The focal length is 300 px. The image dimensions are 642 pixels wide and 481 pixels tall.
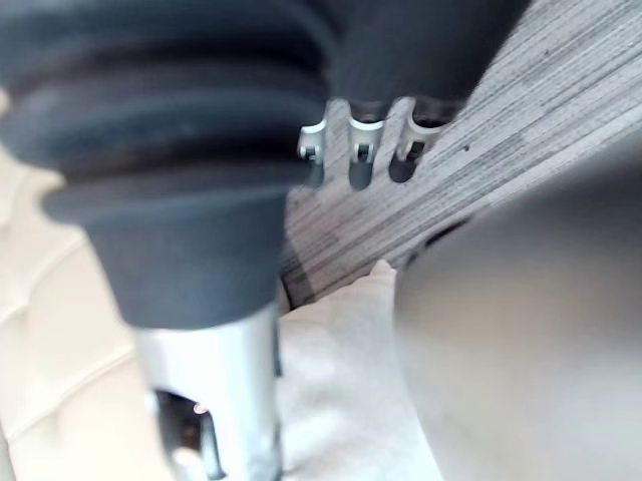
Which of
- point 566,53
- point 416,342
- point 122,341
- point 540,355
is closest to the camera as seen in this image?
point 540,355

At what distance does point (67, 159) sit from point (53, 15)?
2.2 cm

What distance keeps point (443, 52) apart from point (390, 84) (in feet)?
0.042

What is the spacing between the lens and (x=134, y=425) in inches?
14.90

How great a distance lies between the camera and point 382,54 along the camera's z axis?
6.6cm

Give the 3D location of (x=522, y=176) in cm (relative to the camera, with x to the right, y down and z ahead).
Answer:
(34.3, -12.6, 49.8)

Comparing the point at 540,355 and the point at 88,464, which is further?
the point at 88,464

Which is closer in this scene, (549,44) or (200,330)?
(200,330)

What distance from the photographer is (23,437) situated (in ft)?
1.790

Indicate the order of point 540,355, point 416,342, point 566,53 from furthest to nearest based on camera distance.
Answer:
point 566,53
point 416,342
point 540,355

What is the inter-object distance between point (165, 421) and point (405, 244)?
563 millimetres

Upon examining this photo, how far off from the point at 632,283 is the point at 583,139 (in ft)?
1.941

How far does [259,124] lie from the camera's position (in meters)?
0.056

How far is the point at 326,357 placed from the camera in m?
0.369

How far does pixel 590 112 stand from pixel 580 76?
0.060 meters

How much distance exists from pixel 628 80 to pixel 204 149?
0.654 metres

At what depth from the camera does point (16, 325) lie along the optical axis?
557 millimetres

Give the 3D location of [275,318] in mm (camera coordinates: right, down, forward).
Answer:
(-10, 17, 77)

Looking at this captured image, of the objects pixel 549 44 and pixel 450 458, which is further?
pixel 549 44

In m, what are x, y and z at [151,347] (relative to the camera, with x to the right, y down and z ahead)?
(-0.039, 0.023, 0.072)

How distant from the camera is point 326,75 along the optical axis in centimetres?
6.1

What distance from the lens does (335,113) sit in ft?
2.183

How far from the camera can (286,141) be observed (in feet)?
0.199
